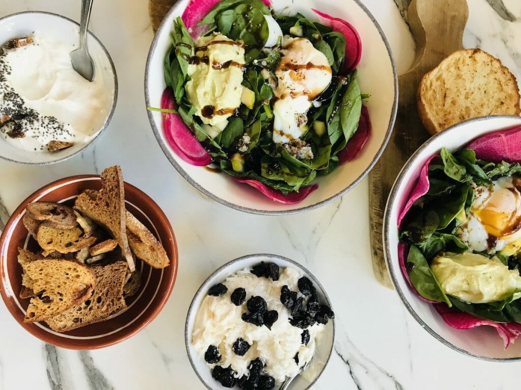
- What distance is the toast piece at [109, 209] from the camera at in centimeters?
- 56.8 centimeters.
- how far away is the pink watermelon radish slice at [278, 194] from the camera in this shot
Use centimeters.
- 58.1 centimeters.
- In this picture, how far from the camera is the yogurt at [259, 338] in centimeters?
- 60.5 centimeters.
